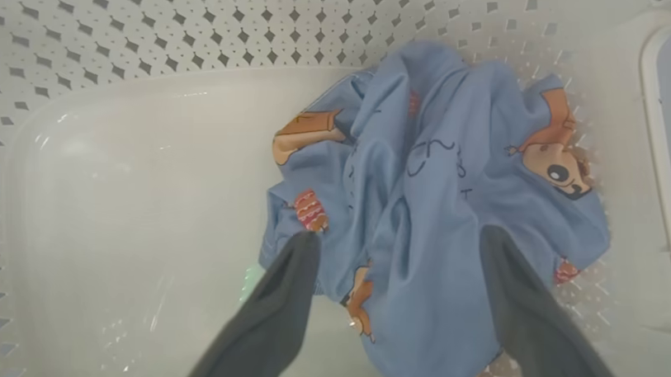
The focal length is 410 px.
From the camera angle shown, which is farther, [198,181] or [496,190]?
[198,181]

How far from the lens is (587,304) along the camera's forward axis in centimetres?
15.7

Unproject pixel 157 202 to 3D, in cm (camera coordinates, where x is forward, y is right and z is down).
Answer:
(23.0, -9.1, 0.7)

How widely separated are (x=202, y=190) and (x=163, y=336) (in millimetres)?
78

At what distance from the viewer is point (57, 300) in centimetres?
22.5

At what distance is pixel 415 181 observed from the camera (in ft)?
0.454

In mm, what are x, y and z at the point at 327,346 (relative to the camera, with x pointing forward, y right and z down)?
(236, -4, 88)

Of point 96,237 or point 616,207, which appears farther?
point 96,237

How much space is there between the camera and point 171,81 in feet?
0.722

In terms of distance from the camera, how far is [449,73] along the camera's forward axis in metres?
0.157

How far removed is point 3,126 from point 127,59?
0.061 metres

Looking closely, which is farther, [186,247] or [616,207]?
[186,247]

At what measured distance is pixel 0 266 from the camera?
0.213 meters

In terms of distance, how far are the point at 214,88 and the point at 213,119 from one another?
0.054 feet

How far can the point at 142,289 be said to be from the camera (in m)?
0.233

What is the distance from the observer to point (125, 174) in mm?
227

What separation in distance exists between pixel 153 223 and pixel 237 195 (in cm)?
4.3

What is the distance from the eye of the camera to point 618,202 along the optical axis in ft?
0.456

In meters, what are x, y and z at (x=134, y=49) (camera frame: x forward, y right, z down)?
(0.193, -0.088, -0.062)

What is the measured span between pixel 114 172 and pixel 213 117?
5.5 centimetres

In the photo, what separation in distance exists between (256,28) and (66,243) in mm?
142
